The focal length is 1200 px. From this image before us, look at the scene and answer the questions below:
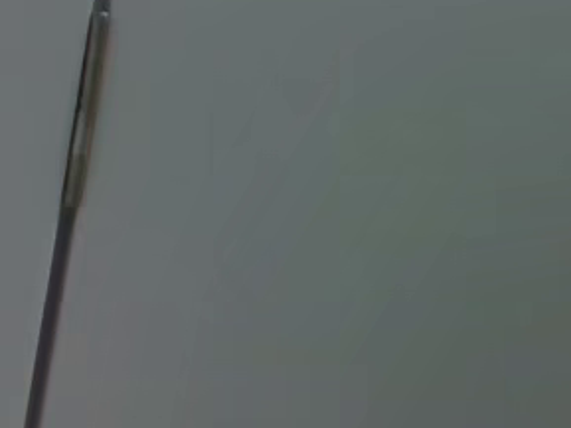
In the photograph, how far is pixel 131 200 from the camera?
287 mm

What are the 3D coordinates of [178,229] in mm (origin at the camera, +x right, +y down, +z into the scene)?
(-26, 4, 292)

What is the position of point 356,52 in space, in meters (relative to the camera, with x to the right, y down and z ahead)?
(0.017, -0.040, 0.292)

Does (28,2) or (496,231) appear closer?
(28,2)

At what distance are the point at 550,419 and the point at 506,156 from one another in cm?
7.8

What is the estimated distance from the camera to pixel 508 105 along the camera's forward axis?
0.308m

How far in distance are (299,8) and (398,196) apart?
0.182ft

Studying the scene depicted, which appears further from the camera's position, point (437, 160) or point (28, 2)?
point (437, 160)

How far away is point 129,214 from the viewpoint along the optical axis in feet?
0.943

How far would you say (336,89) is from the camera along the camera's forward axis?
0.294 meters

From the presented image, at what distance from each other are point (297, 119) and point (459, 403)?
0.094 metres

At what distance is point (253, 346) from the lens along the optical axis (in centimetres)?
30.6

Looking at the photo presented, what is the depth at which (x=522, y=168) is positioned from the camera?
0.314 metres

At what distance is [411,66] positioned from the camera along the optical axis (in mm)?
297

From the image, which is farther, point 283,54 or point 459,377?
point 459,377

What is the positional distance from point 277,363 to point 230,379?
1.3 cm

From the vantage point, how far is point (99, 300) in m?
0.291

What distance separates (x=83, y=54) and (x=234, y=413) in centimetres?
10.0

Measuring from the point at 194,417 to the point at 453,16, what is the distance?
12.0 centimetres

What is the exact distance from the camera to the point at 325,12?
0.288 metres

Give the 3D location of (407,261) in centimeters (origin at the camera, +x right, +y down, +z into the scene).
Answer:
(3.2, 1.2, 31.2)
